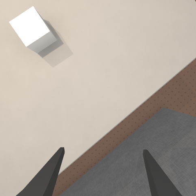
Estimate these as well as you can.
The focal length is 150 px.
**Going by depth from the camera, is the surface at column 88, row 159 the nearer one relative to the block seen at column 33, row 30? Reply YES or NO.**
NO

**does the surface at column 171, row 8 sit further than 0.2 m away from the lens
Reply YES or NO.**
YES

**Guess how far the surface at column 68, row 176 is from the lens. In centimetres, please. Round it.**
~98 cm

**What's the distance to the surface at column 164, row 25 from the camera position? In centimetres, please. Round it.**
~26 cm

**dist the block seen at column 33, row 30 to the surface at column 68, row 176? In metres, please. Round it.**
~0.97 m

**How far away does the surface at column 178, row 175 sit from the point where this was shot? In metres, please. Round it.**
~0.46 m

